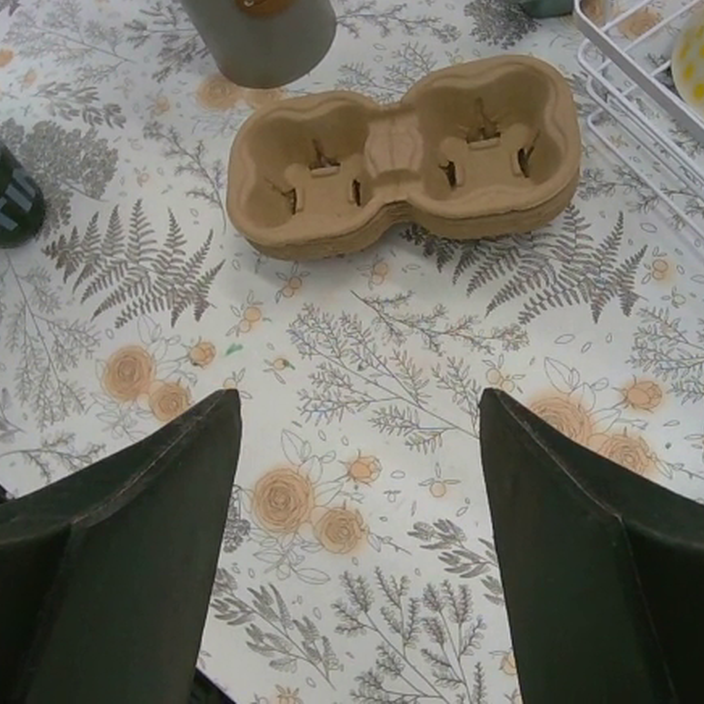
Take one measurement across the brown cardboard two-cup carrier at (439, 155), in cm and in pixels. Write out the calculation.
Actual size ~ 21.4 cm
Opposite edges: (226, 189), (578, 133)
Apparent size = sqrt((578 - 226)**2 + (189 - 133)**2) = 356 px
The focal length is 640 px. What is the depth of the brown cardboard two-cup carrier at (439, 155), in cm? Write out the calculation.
Distance = focal length * actual size / apparent size = 640 * 21.4 / 356 = 38.5 cm
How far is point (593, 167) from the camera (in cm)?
42.6
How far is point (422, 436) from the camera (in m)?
0.393
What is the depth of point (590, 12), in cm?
46.4
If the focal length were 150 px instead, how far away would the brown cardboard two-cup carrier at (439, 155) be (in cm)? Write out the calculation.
Distance = focal length * actual size / apparent size = 150 * 21.4 / 356 = 9.0 cm
